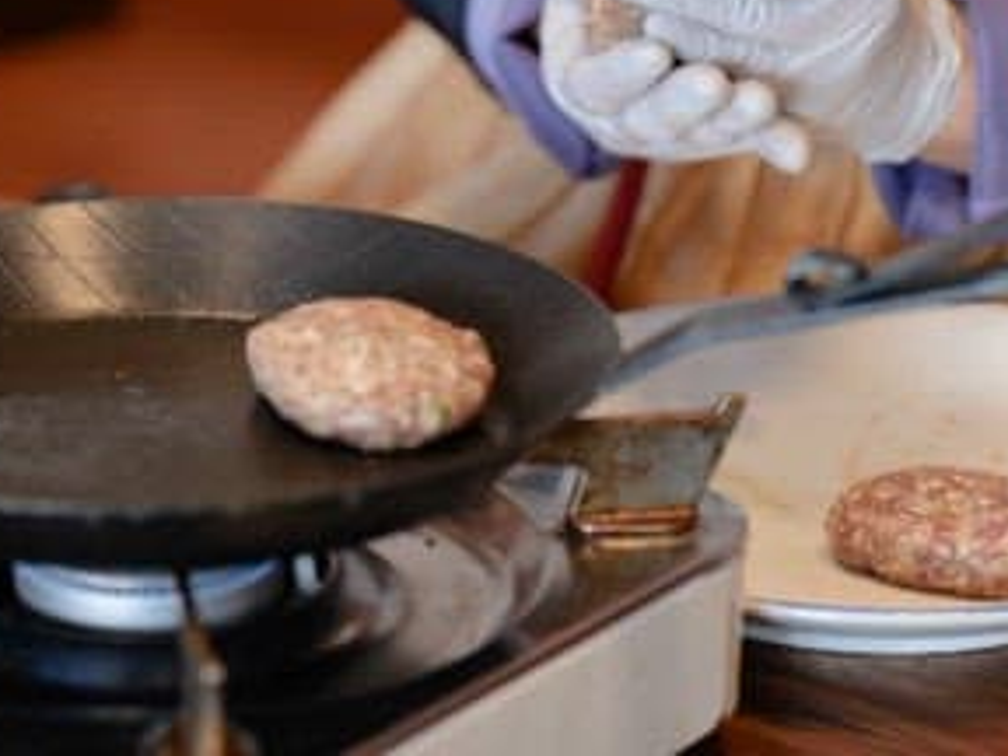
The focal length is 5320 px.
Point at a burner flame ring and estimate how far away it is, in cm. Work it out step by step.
Position in the image: (148, 593)
Opposite edges: (19, 596), (285, 589)
Size in the image = √((285 - 19)² + (596 - 589)²) = 266 px
True size ≈ 7.6 cm
Depth = focal length × true size / size in the image = 5320 × 7.6 / 266 = 152.0 cm
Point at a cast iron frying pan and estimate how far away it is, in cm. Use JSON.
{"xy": [120, 376], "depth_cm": 158.3}
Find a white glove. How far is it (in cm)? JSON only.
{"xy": [799, 1], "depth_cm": 182.7}
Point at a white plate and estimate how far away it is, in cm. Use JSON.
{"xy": [999, 411], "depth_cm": 185.8}
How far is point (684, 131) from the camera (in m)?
1.83
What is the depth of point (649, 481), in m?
1.57
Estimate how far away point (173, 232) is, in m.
1.66
